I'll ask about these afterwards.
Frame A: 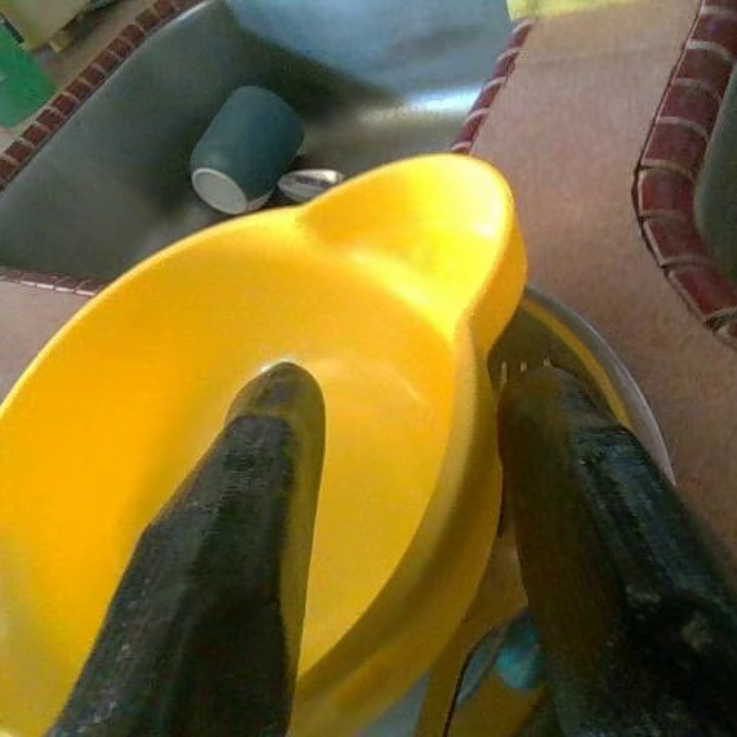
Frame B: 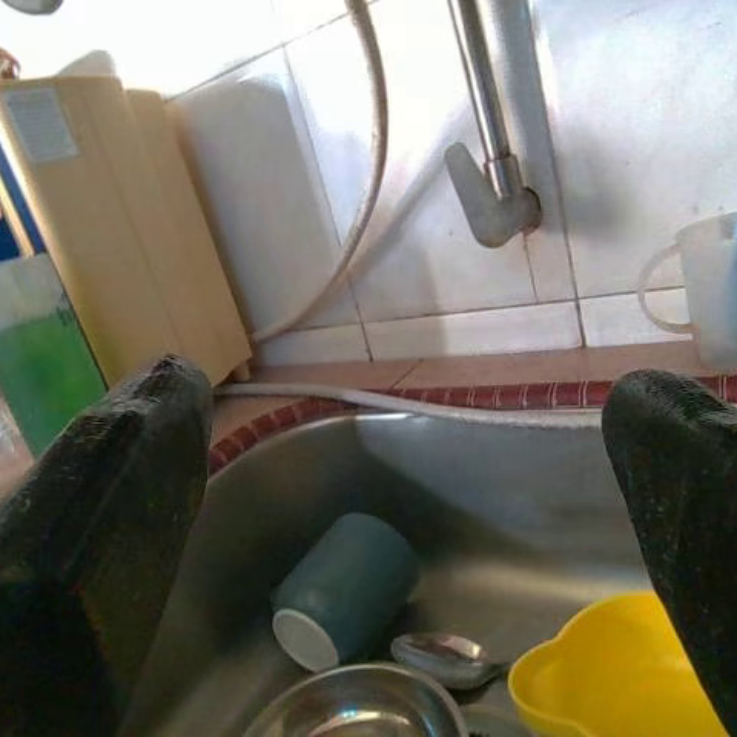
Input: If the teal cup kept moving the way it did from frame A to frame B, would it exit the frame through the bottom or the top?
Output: The bottom.
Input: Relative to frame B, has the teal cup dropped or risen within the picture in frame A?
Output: Risen.
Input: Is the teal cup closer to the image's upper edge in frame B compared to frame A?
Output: No.
